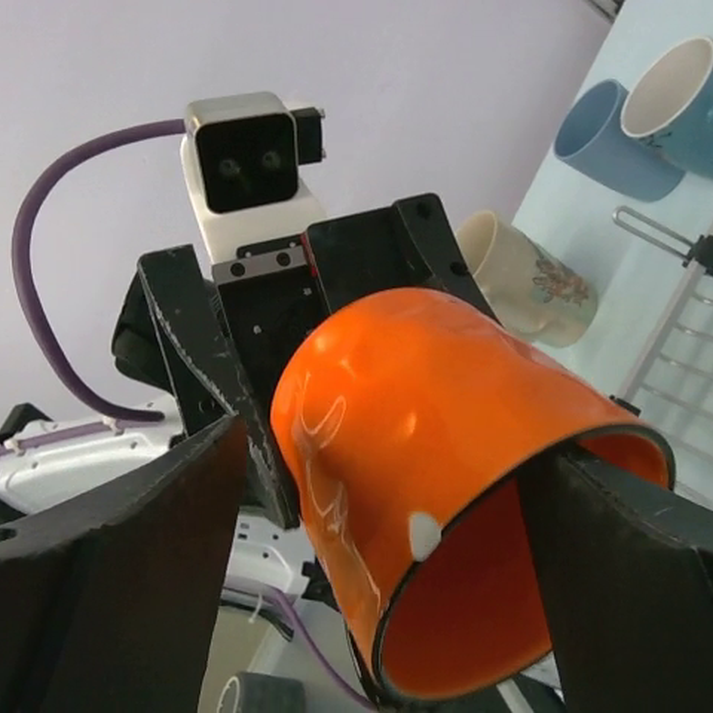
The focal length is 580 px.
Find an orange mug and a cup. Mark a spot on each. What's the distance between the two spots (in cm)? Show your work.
Orange mug: at (409, 404), depth ~ 12.9 cm
Cup: at (593, 144), depth ~ 49.3 cm
Gap in the image plane ~ 26.0 cm
Depth gap = 49.3 - 12.9 = 36.4 cm
Straight-line distance = sqrt(gap in the image plane**2 + depth gap**2) = sqrt(26.0**2 + 36.4**2) = 44.7 cm
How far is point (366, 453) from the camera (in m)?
0.130
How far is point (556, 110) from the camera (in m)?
0.838
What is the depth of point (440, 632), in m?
0.148
